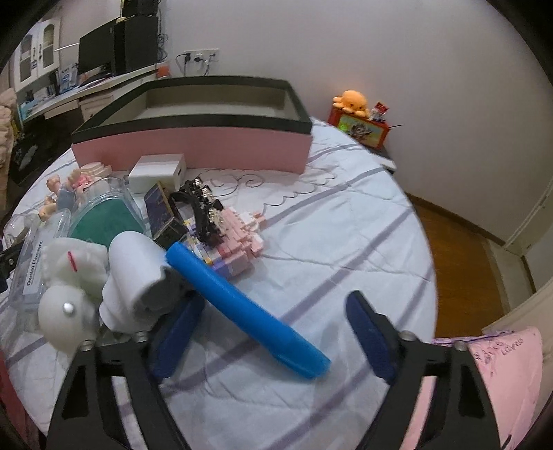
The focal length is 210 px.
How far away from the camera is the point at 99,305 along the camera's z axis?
9.2 centimetres

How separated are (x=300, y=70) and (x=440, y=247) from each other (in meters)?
1.55

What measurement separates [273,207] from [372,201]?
106 mm

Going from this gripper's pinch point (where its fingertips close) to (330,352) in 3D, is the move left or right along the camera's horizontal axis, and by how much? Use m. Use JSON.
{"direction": "right", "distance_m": 0.032}

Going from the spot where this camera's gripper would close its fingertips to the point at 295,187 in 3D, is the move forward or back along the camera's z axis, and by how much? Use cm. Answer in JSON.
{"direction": "forward", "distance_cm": 6.6}

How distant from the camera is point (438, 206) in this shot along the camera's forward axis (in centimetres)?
144.6

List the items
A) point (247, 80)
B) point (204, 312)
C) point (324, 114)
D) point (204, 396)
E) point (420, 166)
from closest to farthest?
point (204, 396) → point (204, 312) → point (247, 80) → point (324, 114) → point (420, 166)

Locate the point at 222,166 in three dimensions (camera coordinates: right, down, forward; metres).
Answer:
(-0.051, -0.072, 0.204)

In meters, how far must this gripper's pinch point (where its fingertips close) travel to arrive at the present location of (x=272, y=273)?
0.01

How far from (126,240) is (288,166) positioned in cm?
16.8

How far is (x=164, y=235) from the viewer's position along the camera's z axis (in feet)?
0.37

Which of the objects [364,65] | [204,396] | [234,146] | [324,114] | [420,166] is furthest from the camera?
[420,166]

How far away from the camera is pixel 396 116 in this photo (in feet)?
3.37

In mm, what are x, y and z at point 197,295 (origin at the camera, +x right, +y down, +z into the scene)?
(-37, 29, 99)

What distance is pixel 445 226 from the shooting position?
1.42 m

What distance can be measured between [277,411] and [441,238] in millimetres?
1813

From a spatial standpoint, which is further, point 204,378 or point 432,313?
point 432,313

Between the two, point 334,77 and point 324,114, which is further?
point 324,114

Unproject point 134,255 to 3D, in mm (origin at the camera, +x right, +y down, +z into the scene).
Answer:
(-63, 8, 82)

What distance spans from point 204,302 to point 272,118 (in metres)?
0.16

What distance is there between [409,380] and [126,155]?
274 mm

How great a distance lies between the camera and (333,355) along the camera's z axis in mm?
106

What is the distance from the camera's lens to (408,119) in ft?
3.34

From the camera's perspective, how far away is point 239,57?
0.91m

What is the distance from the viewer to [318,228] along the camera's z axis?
16.6 centimetres

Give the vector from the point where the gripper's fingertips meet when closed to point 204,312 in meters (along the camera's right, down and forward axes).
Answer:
(-0.041, 0.007, -0.016)
